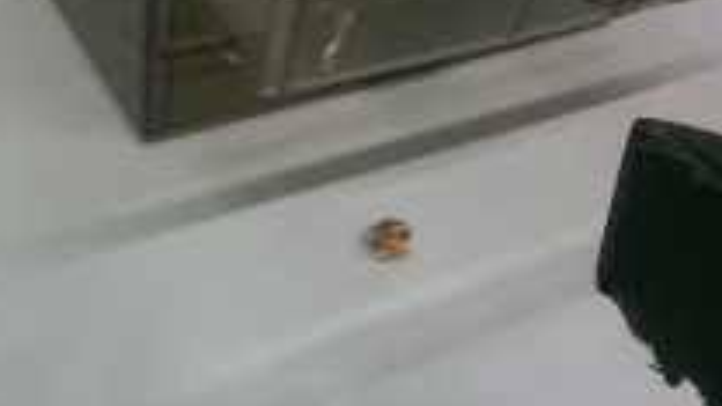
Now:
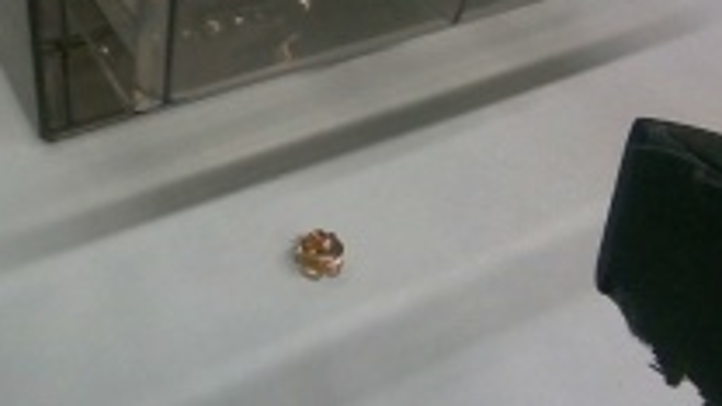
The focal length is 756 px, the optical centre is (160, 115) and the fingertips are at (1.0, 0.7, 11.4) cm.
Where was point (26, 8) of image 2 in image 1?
[142, 23]
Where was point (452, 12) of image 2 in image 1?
[509, 31]
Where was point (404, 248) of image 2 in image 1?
[464, 237]
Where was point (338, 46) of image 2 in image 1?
[420, 53]
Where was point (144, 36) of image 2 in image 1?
[273, 34]
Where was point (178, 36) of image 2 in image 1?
[301, 36]
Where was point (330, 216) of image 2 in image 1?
[398, 210]
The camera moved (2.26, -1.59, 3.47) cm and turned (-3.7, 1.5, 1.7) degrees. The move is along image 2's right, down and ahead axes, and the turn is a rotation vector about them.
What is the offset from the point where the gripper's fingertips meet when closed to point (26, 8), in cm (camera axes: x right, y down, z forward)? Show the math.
Match in image 1: (142, 23)
Lens distortion: small
With the camera's turn undone = (142, 23) rotated by (3.7, -1.5, -1.7) degrees = (118, -26)
Shift in x = 118 - 26 = 92 px
Pixels from centre = 118 - 160 = -42 px
Depth = (focal length * move right - pixels from centre * move ahead) / shift = (756 * 2.26 - (-42) * 3.47) / 92 = (1708.56 - (-145.74)) / 92 = 1854.3 / 92 = 20.2 cm
Right of the camera = (x - centre x) * depth / focal length = (26 - 160) * 20.2 / 756 = -3.6 cm
Down from the camera = (y - centre y) * depth / focal length = (8 - 115) * 20.2 / 756 = -2.9 cm
Offset = (right, down, depth) - fingertips = (-3.6, -2.9, 20.2) - (1.0, 0.7, 11.4) = (-4.6, -3.6, 8.8) cm
Between the fingers? no
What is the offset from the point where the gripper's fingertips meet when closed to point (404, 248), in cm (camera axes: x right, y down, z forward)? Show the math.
Match in image 1: (464, 237)
Lens distortion: small
With the camera's turn undone = (464, 237) rotated by (3.7, -1.5, -1.7) degrees = (442, 178)
Shift in y = 178 - 248 = -70 px
Pixels from centre = 178 - 115 = 63 px
Depth = (focal length * move down - pixels from centre * move ahead) / shift = (756 * (-1.59) - 63 * 3.47) / (-70) = (-1202.04 - 218.61) / (-70) = -1420.65 / (-70) = 20.3 cm
Right of the camera = (x - centre x) * depth / focal length = (404 - 160) * 20.3 / 756 = 6.6 cm
Down from the camera = (y - centre y) * depth / focal length = (248 - 115) * 20.3 / 756 = 3.6 cm
Offset = (right, down, depth) - fingertips = (6.6, 3.6, 20.3) - (1.0, 0.7, 11.4) = (5.6, 2.9, 8.9) cm
Between the fingers? no
